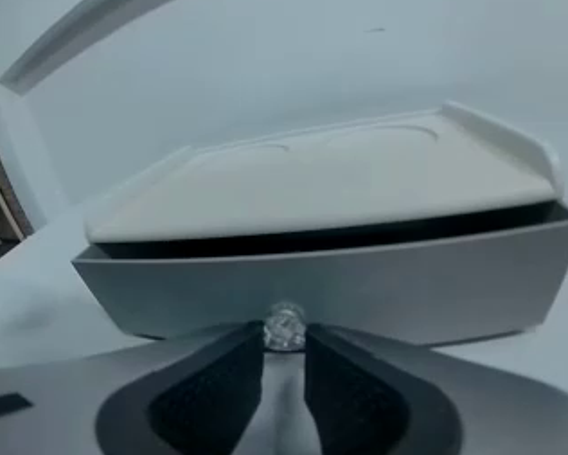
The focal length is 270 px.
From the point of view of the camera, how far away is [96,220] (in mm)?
135

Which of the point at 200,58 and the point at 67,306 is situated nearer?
the point at 67,306

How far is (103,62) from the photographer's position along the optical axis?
3.255 ft

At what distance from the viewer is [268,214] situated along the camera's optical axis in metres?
0.111

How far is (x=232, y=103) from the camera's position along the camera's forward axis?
3.214 ft

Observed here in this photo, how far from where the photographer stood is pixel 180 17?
820 millimetres

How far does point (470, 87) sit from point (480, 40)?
0.165 metres

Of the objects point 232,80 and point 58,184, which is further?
point 58,184

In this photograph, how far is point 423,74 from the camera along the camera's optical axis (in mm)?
764

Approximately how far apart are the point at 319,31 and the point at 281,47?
145 millimetres

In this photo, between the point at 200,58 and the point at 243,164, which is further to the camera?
the point at 200,58

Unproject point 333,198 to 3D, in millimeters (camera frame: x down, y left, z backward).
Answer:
(-12, -21, -113)

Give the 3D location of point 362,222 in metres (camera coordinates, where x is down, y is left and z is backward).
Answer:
(-0.002, -0.030, -0.101)

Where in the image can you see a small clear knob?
[284, 324]

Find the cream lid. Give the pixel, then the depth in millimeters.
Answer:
(320,180), 130 millimeters

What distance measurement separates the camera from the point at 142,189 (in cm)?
15.9

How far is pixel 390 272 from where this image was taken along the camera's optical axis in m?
0.102

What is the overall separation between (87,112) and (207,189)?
154.8 cm

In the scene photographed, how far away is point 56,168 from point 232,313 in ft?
6.744
